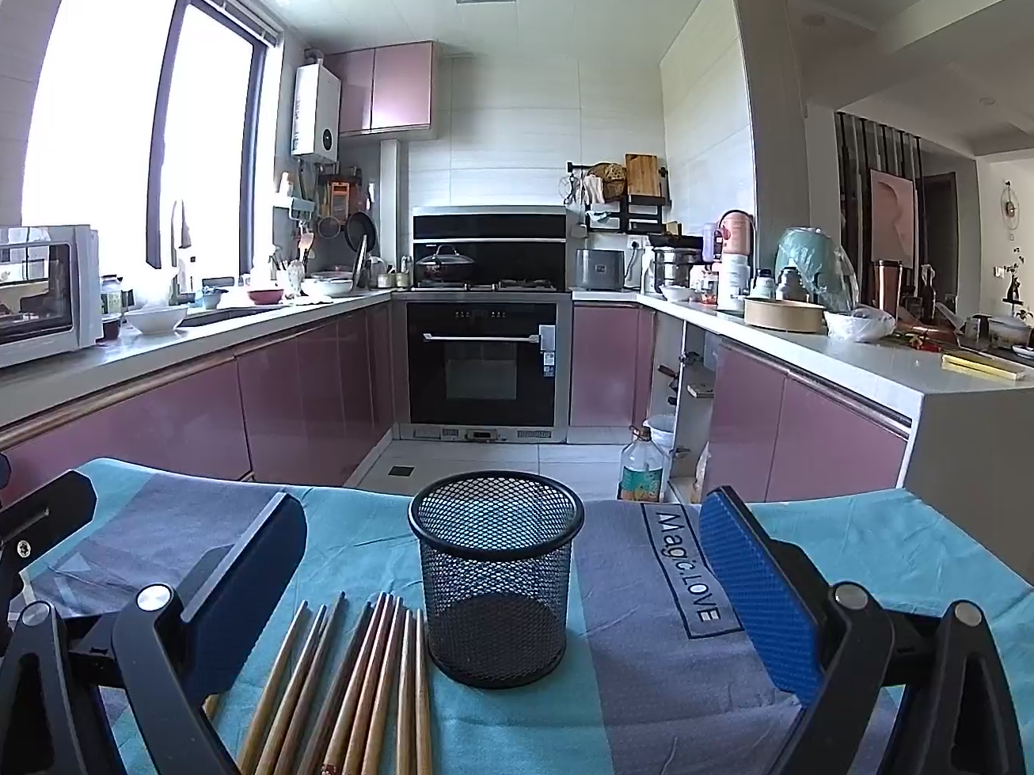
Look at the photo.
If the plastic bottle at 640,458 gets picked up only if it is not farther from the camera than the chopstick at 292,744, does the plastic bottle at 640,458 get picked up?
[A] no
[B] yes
A

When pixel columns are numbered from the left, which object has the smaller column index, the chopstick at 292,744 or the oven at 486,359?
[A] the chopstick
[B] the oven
A

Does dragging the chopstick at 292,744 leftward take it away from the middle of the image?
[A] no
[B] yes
B

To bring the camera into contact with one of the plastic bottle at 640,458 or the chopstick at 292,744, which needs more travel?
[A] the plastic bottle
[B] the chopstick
A

